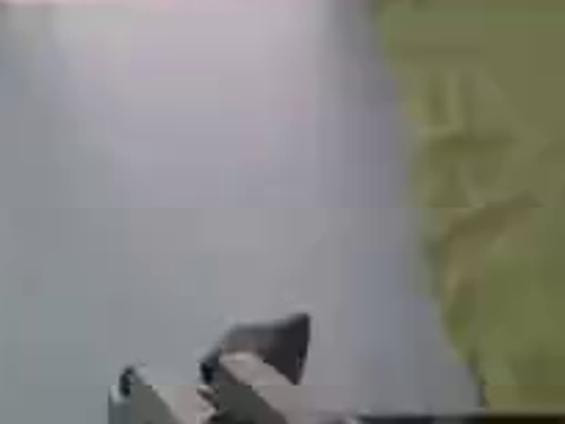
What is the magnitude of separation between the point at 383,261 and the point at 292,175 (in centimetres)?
7.7

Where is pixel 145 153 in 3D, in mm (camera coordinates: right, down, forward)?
(-58, -26, 414)

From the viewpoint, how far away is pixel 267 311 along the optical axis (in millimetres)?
292

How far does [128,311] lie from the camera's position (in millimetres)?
308

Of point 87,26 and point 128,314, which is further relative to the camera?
point 87,26

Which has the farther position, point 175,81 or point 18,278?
point 175,81

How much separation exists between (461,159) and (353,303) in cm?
9.9

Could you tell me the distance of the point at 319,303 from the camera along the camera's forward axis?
29.1cm

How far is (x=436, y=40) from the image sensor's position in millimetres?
485

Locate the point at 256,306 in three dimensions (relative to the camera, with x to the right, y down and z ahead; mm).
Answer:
(-7, 29, 297)

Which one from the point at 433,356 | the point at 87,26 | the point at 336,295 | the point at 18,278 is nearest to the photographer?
the point at 433,356

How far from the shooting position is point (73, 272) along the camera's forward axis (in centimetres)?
33.5

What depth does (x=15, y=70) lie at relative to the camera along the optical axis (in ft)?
1.775

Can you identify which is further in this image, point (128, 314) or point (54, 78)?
point (54, 78)

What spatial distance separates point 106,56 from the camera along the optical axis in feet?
1.789

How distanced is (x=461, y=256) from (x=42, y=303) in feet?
0.450

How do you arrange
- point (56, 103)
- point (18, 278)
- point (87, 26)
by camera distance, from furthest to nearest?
1. point (87, 26)
2. point (56, 103)
3. point (18, 278)

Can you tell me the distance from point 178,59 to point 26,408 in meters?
0.286

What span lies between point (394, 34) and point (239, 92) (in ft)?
0.336

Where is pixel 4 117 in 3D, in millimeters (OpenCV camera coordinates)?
(-135, -48, 481)

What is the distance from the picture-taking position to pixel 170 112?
1.484 feet

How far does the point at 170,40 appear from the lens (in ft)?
1.826
